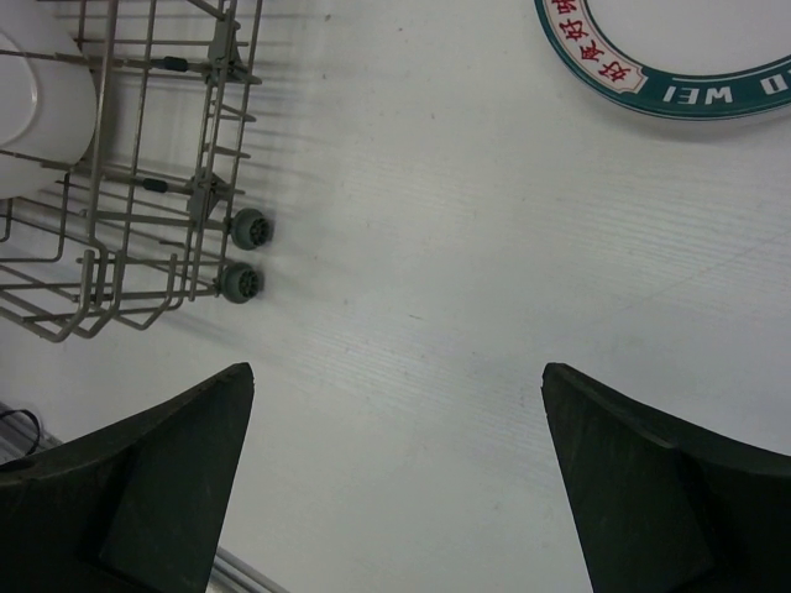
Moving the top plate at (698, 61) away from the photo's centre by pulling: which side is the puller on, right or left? right
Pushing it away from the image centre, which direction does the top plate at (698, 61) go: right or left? right
